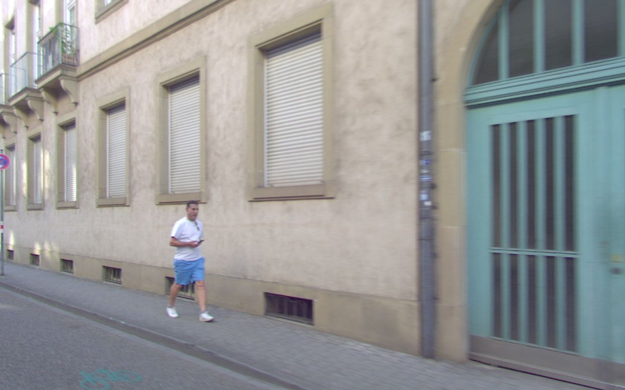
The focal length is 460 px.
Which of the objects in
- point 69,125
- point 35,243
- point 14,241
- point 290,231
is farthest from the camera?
point 14,241

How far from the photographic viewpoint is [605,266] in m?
3.92

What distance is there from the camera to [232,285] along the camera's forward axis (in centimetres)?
696

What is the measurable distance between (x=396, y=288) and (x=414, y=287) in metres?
0.21

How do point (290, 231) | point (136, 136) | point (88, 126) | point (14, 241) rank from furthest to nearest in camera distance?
1. point (14, 241)
2. point (88, 126)
3. point (136, 136)
4. point (290, 231)

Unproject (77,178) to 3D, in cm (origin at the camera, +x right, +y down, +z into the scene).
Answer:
(-578, -39, 1137)

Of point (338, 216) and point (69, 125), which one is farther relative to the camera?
point (69, 125)

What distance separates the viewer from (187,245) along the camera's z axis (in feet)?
21.7

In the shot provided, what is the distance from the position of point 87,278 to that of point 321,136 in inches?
299

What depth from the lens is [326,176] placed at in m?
5.96

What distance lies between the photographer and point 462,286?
4.57 meters

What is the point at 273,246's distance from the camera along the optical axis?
638 centimetres

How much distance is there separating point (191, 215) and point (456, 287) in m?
4.75

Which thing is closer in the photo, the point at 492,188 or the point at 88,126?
the point at 492,188

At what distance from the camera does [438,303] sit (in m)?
4.74

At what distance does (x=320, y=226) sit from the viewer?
5773 millimetres

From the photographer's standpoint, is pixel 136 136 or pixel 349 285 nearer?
pixel 349 285

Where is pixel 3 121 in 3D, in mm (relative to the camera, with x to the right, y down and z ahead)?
(-9972, -2302, 15006)

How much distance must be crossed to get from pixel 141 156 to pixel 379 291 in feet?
19.6

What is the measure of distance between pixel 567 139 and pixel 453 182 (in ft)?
3.55

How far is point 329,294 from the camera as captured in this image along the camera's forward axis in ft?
18.4

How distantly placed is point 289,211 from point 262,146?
47.0 inches

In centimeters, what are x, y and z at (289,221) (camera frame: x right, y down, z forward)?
(-31, 34, 609)
